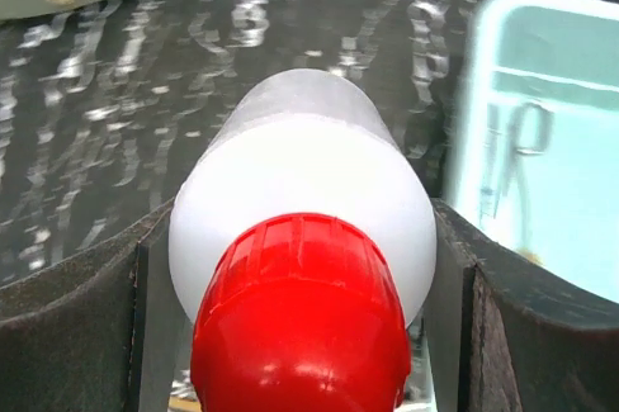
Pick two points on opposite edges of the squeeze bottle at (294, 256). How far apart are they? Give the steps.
True span ≈ 5.6 cm
Endpoints: (169, 256), (434, 256)
Span in pixels = 434 − 169 = 265 px
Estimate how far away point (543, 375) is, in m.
0.066
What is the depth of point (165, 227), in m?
0.121
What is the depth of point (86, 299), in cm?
8.3
